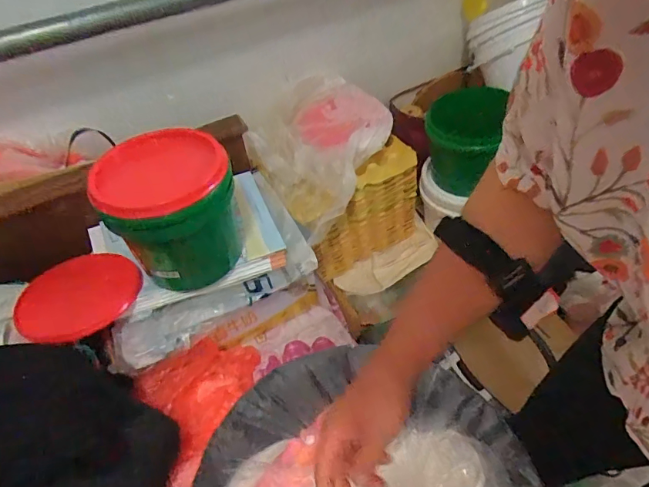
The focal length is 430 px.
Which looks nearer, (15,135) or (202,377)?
(202,377)

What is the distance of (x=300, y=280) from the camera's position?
74.0cm

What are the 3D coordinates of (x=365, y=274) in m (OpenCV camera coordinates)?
(0.098, 0.074, 1.028)

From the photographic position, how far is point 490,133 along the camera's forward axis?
82.6 cm

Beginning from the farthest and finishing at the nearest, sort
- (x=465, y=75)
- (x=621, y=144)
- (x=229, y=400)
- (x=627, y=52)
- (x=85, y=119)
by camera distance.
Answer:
(x=465, y=75), (x=85, y=119), (x=229, y=400), (x=621, y=144), (x=627, y=52)

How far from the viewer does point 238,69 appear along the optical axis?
99.2cm

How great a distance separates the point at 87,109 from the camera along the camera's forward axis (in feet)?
2.757

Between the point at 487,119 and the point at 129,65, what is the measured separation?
692 millimetres

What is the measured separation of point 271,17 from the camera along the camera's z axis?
88.1 cm

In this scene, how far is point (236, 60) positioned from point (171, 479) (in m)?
0.821

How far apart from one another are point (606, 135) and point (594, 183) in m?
0.034

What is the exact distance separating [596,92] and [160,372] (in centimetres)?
66.7

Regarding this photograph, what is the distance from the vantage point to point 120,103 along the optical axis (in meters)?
0.877

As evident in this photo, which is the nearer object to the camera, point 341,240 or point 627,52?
point 627,52

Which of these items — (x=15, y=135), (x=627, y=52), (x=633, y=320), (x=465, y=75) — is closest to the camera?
(x=627, y=52)

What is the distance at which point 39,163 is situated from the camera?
749 mm

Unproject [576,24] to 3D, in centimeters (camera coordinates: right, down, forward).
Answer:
(12.7, -11.0, 21.7)

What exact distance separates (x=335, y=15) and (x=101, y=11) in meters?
0.522

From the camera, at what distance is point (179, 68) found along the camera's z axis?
890mm

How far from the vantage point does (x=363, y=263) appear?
104.9cm

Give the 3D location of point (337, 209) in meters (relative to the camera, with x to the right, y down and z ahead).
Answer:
(0.025, -0.062, 0.802)

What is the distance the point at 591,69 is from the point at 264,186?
69.3 centimetres

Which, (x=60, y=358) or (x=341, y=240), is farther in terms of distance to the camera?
(x=341, y=240)
